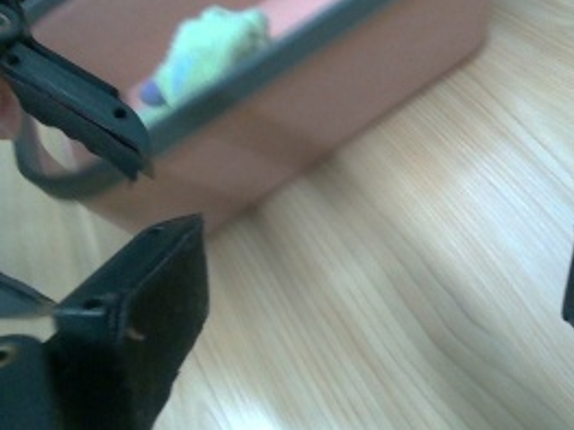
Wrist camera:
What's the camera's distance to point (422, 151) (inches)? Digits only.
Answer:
10.1
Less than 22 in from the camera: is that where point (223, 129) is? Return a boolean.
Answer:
true
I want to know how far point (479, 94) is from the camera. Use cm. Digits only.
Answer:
26.0
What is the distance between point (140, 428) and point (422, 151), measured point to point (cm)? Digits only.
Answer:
21.8
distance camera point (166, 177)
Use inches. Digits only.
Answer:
9.2
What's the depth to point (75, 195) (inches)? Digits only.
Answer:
8.7
